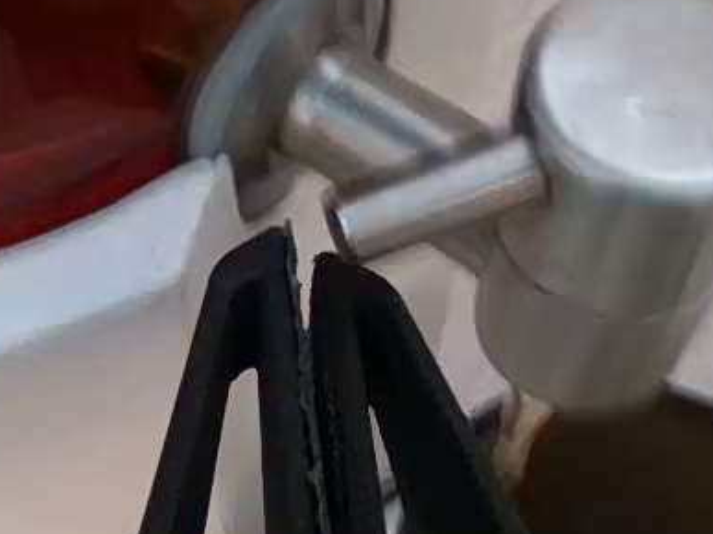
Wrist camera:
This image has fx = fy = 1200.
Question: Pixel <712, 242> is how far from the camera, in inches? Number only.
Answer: 4.6

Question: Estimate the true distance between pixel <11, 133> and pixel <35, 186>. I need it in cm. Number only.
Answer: 0.8

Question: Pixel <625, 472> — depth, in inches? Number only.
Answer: 9.0

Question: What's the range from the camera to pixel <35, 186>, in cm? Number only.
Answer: 13.7

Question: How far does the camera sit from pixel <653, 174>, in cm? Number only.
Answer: 11.1

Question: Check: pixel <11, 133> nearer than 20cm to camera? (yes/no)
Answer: yes

